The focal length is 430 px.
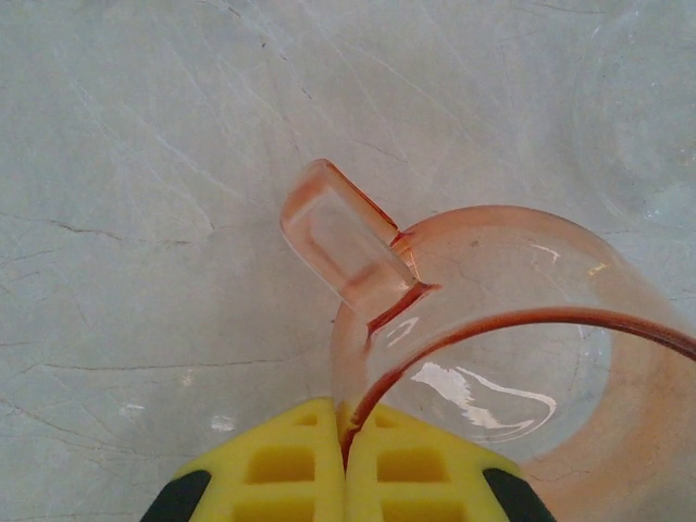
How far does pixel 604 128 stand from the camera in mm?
182

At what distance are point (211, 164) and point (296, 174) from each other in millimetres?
32

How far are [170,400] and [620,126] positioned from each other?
22.0 centimetres

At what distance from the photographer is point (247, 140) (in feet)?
0.53

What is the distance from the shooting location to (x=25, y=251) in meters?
0.15

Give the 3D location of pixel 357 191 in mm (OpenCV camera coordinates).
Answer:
(6, -28, 171)

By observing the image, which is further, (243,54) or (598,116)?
(598,116)

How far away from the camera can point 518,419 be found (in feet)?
0.55

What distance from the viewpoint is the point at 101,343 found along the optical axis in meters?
0.16

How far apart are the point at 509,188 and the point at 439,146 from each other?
0.04m

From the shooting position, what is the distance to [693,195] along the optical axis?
0.19 meters

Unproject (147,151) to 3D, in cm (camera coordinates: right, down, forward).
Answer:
(-7.2, -4.1, 15.8)

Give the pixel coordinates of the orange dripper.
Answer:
(511, 327)

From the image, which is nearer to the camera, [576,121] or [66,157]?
[66,157]

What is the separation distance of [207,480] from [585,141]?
7.53 inches

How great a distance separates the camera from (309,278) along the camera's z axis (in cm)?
17.1

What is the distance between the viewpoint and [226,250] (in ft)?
0.54
